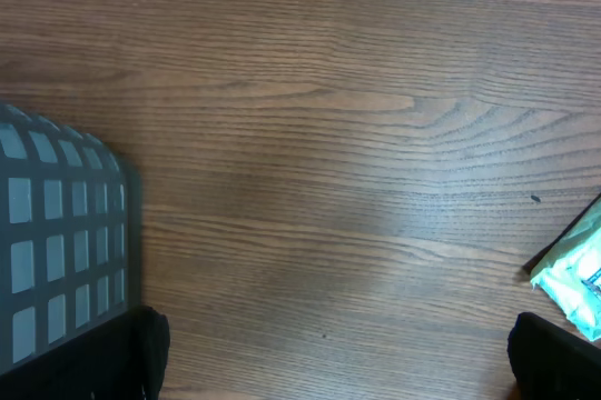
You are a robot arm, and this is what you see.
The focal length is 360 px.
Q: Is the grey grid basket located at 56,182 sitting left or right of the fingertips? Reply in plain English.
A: Looks like left.
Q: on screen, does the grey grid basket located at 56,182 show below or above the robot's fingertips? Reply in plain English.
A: In the camera image, the grey grid basket located at 56,182 is above the robot's fingertips.
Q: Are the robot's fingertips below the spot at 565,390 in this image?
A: No.
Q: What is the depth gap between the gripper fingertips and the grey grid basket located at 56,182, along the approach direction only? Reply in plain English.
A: About 12.6 cm along the axis.
